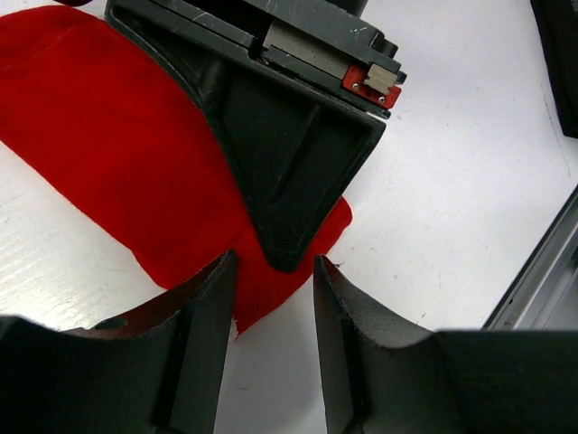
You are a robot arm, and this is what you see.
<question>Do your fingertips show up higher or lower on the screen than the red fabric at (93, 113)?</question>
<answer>lower</answer>
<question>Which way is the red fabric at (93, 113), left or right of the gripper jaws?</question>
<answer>left</answer>
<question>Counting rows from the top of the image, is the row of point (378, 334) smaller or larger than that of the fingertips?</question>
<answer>larger</answer>
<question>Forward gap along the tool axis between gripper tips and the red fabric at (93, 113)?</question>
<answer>about 7 cm</answer>
